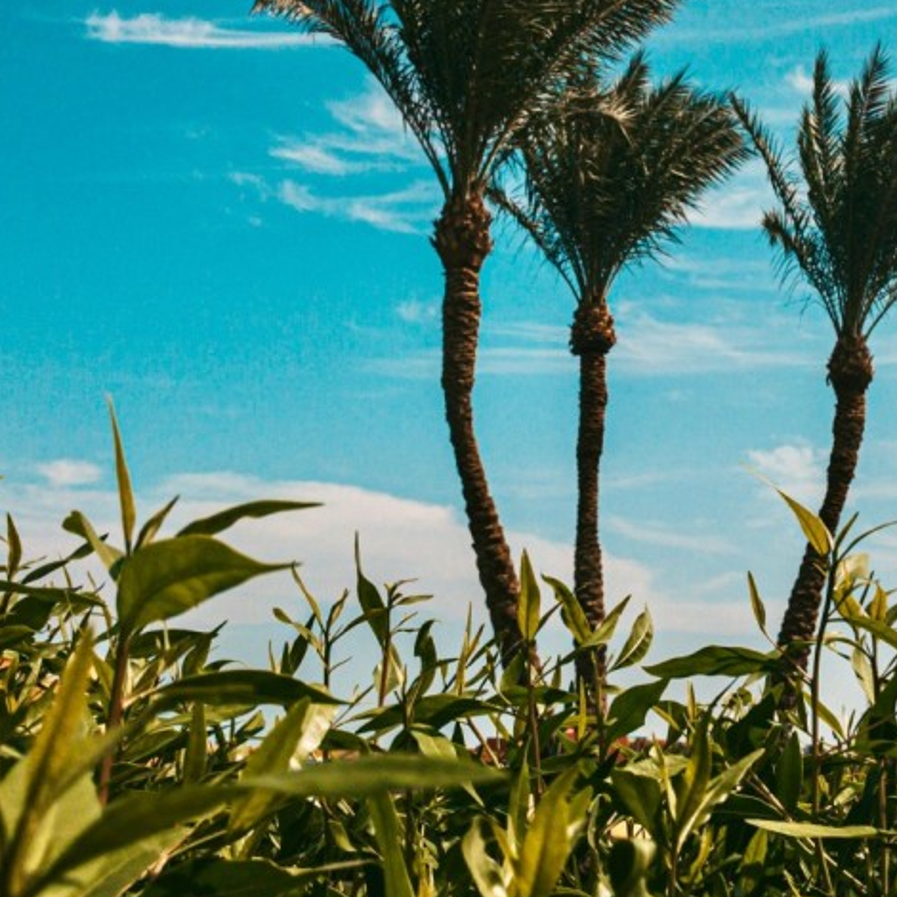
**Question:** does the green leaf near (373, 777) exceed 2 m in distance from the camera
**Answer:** Nope.

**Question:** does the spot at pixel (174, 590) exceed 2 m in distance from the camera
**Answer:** Nope.

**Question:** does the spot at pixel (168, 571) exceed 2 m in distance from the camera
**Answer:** Nope.

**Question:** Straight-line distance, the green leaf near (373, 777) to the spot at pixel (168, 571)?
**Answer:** ~12.9 cm

